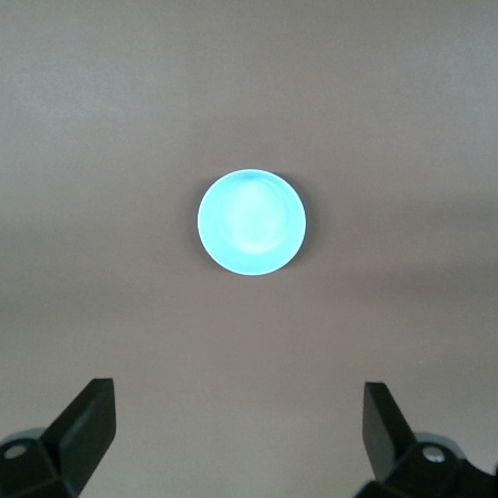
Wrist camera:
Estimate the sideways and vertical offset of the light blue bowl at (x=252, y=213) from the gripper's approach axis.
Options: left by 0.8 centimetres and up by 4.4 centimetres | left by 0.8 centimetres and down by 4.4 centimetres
left by 0.8 centimetres and up by 4.4 centimetres
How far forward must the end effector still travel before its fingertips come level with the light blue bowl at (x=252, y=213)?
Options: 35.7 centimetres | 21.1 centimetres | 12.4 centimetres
35.7 centimetres
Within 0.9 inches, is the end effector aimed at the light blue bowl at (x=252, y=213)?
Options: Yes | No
No
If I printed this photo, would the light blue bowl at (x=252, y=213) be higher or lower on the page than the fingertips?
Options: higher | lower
higher
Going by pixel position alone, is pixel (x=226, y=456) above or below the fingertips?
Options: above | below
below
